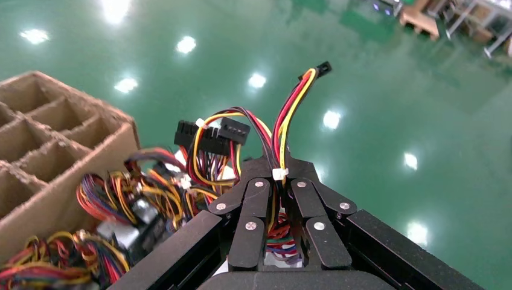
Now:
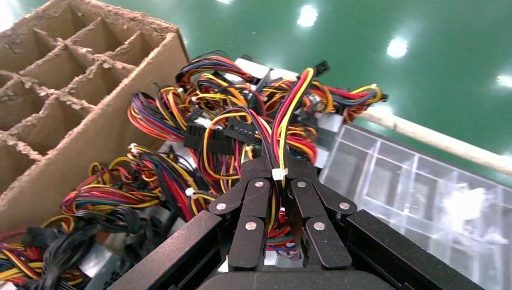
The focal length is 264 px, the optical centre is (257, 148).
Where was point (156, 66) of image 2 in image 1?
[108, 151]
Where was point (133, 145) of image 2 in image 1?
[81, 231]
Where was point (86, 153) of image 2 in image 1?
[27, 227]
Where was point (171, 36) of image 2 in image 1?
[126, 126]
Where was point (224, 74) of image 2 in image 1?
[167, 164]
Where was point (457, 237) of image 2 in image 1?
out of view
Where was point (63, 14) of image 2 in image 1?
[27, 89]
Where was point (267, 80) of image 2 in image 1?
hidden
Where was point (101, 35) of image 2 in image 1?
[61, 111]
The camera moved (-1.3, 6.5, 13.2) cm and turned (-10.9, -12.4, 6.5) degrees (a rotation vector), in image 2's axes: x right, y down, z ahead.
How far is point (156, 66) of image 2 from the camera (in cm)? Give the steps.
In image 1: (108, 151)
Lens distortion: small
Corrected for the turn = (108, 151) rotated by (10.9, 12.4, -6.5) degrees = (173, 115)
Parallax in y = 115 − 66 = 49 px
Pixels from centre = 115 − 148 = -33 px
Depth = (focal length × move down − pixels from centre × move ahead) / parallax = (264 × 6.5 − (-33) × 13.2) / 49 = (1716 − (-435.6)) / 49 = 2151.6 / 49 = 43.9 cm
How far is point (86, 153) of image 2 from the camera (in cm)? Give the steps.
In image 1: (27, 227)
Lens distortion: small
Corrected for the turn = (27, 227) rotated by (10.9, 12.4, -6.5) degrees = (125, 186)
Parallax in x = 125 − 86 = 39 px
Pixels from centre = 125 − 257 = -132 px
Depth = (focal length × move right − pixels from centre × move ahead) / parallax = (264 × (-1.3) − (-132) × 13.2) / 39 = (-343.2 − (-1742.4)) / 39 = 1399.2 / 39 = 35.9 cm
